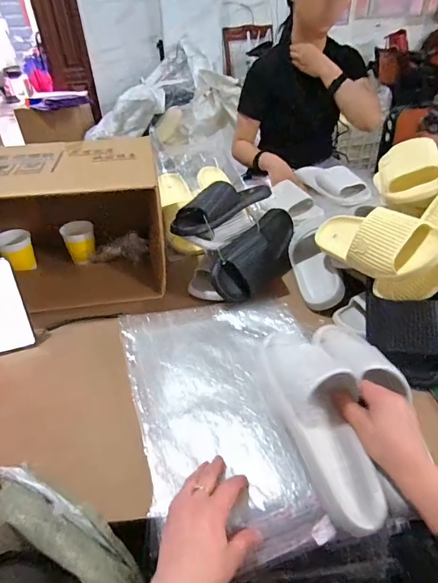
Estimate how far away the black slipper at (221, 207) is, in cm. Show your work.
Edge pixels: (170, 230), (271, 192)
Real size parallel to the image plane: about 22.3 cm
Size in pixels = sqrt((271 - 170)^2 + (230 - 192)^2) = 108 px
Focal length: about 370 px
Depth = focal length * real size / size in pixels = 370 * 22.3 / 108 = 76.4 cm
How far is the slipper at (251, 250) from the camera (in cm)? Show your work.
Edge pixels: (212, 285), (293, 223)
Real size parallel to the image plane: about 21.1 cm
Size in pixels = sqrt((293 - 212)^2 + (285 - 223)^2) = 102 px
Depth = focal length * real size / size in pixels = 370 * 21.1 / 102 = 76.5 cm
